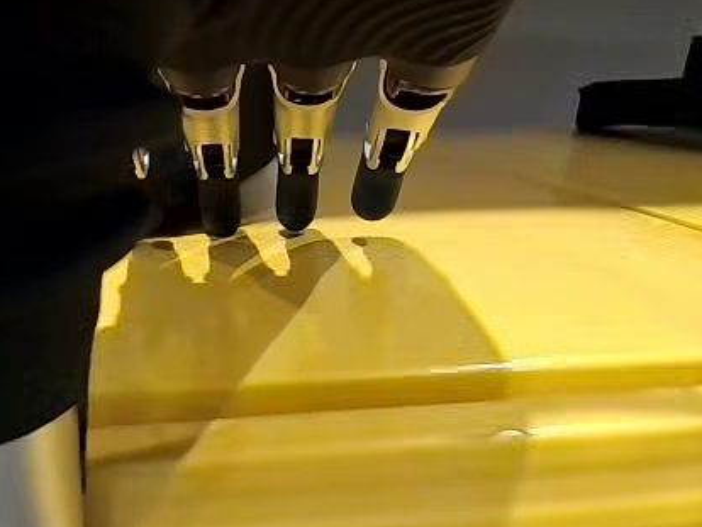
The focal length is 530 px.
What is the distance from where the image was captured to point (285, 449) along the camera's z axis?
2.94 inches

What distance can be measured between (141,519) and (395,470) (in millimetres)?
38

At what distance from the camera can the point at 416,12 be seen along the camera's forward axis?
7.3 centimetres

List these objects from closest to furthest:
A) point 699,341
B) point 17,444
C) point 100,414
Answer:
point 17,444, point 100,414, point 699,341

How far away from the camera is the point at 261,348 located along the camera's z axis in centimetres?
8.9

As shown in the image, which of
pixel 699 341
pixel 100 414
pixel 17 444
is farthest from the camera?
pixel 699 341

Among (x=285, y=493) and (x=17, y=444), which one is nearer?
(x=17, y=444)

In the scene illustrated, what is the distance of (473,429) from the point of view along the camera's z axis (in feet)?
0.27

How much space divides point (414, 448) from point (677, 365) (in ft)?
0.15

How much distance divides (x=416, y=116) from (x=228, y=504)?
0.09 meters

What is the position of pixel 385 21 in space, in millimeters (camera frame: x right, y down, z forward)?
(4, -31, 73)

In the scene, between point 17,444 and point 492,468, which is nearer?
point 17,444

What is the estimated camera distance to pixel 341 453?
3.01 inches

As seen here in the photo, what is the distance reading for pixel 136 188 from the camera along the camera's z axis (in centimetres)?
5.3

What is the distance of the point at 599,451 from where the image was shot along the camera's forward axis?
8.7 cm

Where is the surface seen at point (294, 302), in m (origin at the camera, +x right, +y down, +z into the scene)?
(-0.012, 0.008, 0.113)

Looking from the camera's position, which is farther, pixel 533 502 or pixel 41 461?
pixel 533 502

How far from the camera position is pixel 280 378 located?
0.08 metres

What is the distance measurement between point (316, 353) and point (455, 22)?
0.169 feet

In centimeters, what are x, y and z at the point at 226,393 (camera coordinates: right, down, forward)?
(-1.9, 2.0, 7.7)

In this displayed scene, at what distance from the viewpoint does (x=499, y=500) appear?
0.280 ft

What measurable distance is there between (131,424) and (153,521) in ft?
0.05
